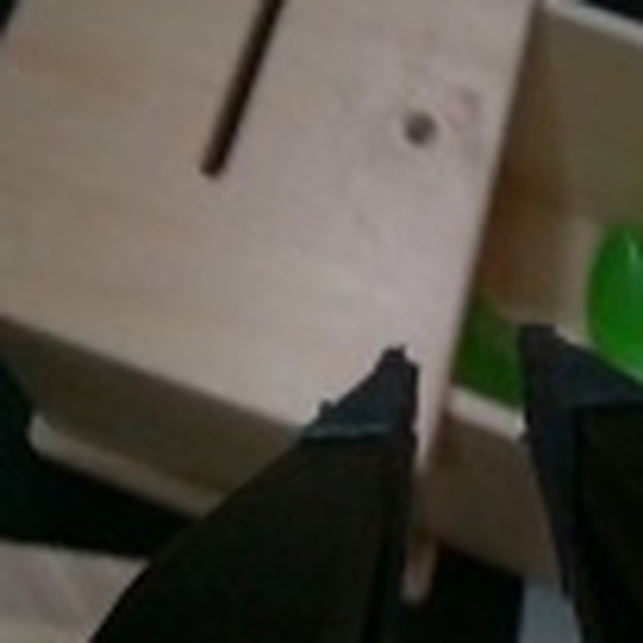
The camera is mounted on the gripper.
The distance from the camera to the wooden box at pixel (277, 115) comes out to 266 millimeters.
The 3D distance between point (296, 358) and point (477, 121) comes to 69 millimeters.
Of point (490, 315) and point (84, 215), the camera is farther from point (490, 315).
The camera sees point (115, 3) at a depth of 285 millimeters.
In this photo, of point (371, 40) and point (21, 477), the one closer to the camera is point (371, 40).
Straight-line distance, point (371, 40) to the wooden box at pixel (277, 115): 31 millimeters.
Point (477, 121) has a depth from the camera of 259 millimeters.
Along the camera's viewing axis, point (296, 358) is 242 millimeters out.
